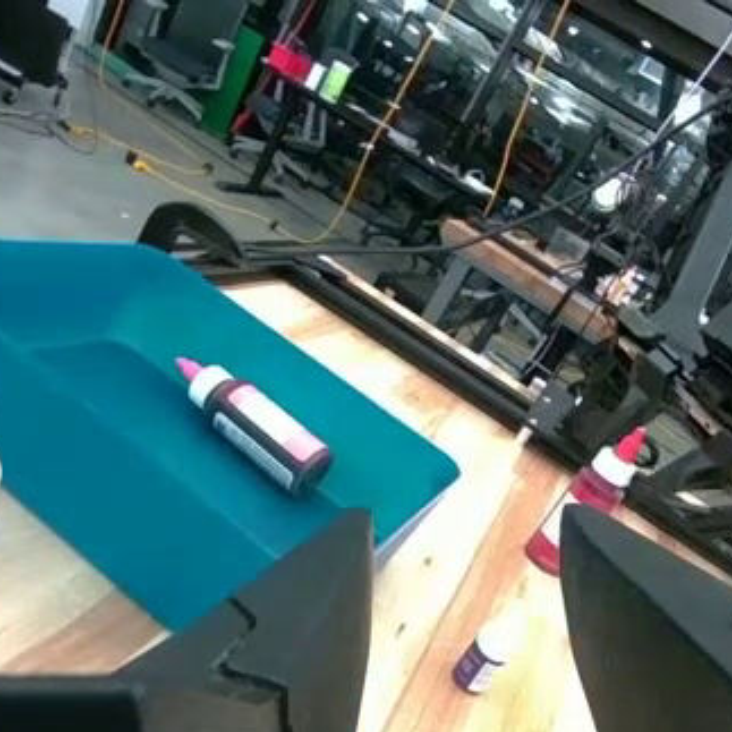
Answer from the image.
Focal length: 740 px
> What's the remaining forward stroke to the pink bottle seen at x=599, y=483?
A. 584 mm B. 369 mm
B. 369 mm
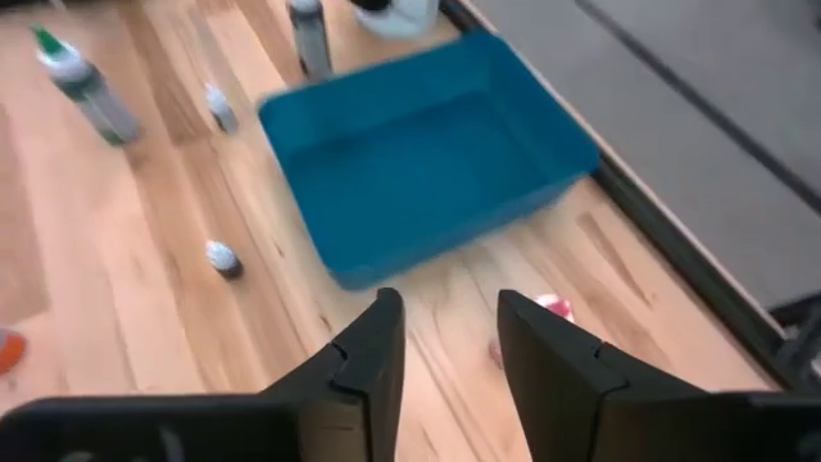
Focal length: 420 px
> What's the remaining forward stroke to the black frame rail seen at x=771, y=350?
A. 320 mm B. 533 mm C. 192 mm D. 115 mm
C. 192 mm
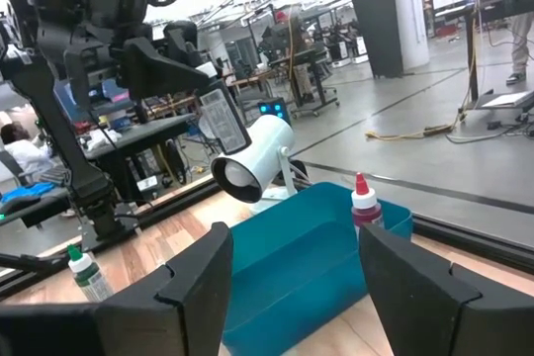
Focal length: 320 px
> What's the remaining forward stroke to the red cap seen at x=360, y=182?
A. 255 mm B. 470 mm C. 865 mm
A. 255 mm
